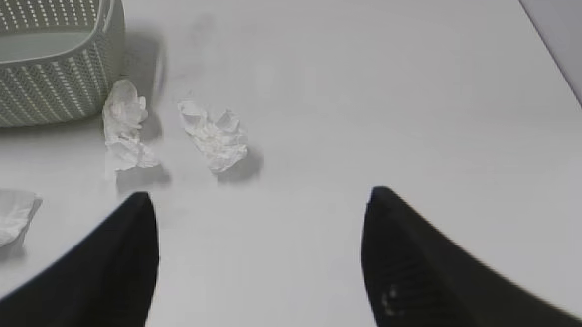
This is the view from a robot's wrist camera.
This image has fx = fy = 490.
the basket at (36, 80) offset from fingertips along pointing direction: 25.3 centimeters
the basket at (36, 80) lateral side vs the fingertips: left
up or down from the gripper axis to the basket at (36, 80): down
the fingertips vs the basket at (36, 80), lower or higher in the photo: lower
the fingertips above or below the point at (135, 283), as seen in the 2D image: above
